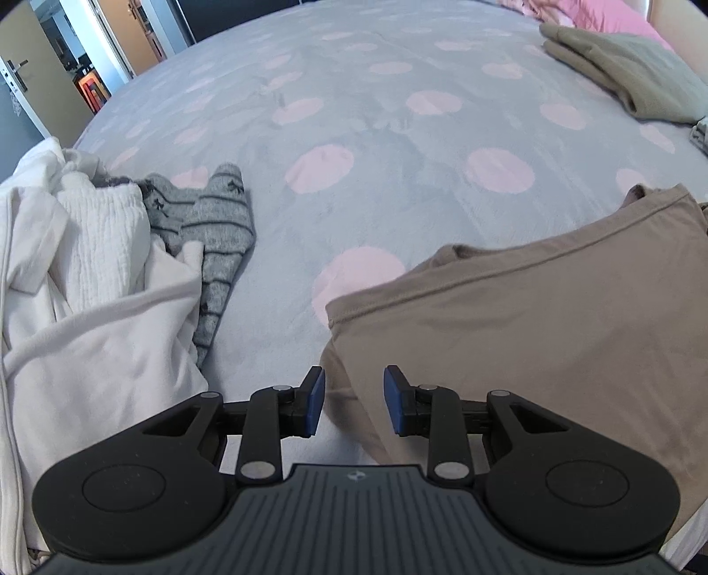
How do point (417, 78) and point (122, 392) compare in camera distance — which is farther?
point (417, 78)

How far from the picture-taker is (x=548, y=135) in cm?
30.4

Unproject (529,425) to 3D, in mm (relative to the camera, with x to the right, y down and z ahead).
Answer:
(49, 37, 78)

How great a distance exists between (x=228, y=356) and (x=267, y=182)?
183 millimetres

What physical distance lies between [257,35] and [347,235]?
892mm

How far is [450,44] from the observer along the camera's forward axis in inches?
18.82

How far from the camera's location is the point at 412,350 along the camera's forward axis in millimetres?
201

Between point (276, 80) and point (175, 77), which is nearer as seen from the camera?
point (276, 80)

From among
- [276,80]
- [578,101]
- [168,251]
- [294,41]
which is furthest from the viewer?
[294,41]

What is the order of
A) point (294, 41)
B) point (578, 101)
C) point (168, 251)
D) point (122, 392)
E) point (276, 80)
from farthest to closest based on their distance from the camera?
point (294, 41)
point (276, 80)
point (578, 101)
point (168, 251)
point (122, 392)

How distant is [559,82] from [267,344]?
559mm

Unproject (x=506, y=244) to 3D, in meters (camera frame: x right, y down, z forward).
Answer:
(0.119, -0.039, 0.240)

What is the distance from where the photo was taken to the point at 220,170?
0.279 metres

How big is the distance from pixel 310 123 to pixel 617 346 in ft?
1.289

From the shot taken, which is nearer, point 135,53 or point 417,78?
point 417,78

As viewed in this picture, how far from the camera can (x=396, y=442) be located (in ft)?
0.561

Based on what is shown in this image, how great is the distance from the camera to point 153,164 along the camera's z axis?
40.5 cm

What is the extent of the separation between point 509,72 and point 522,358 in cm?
46.5

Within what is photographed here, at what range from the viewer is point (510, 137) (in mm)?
306

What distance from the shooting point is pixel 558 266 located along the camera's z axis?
0.214 metres

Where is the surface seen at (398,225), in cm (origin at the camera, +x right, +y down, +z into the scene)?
(3.4, -5.5, 26.4)

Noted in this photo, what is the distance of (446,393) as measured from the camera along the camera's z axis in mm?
97

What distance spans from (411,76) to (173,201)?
374 millimetres
